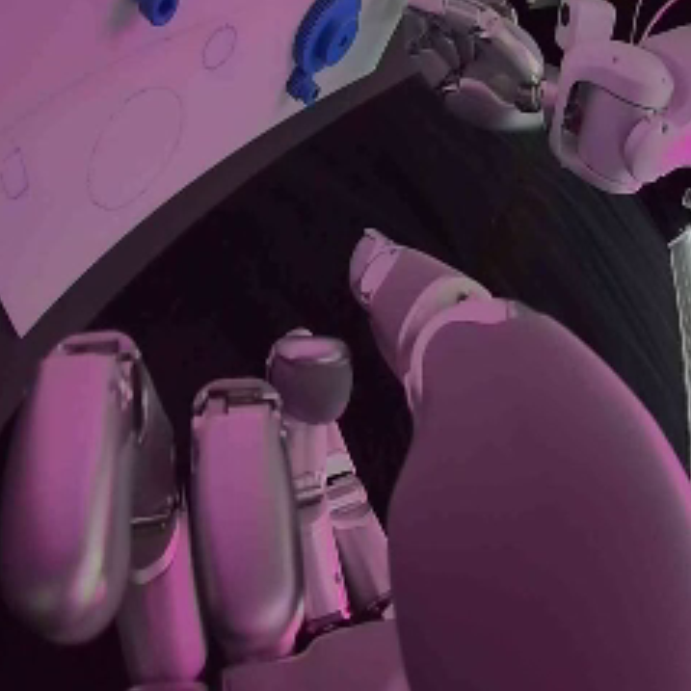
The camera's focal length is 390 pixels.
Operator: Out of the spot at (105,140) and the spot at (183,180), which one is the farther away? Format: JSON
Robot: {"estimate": "spot at (183,180)"}
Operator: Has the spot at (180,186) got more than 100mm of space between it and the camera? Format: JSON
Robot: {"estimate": true}
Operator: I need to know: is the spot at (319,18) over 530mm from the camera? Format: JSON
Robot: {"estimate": false}
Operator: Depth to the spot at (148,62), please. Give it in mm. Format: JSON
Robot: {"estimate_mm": 157}
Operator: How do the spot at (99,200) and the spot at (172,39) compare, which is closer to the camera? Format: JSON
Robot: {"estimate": "spot at (172,39)"}
